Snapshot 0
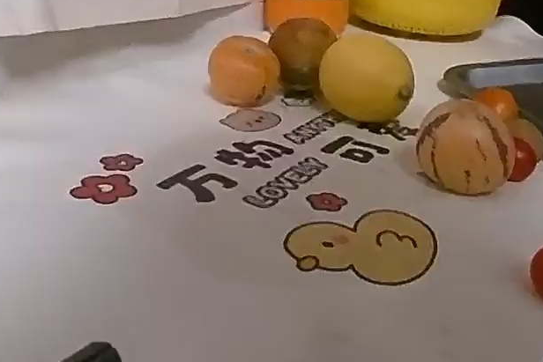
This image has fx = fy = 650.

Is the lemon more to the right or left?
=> right
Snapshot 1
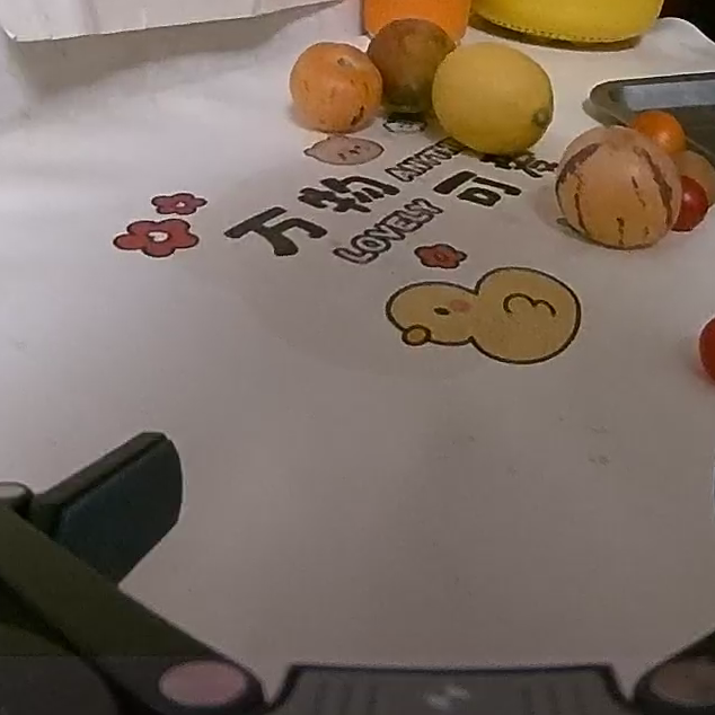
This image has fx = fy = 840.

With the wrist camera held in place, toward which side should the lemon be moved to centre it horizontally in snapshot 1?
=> left
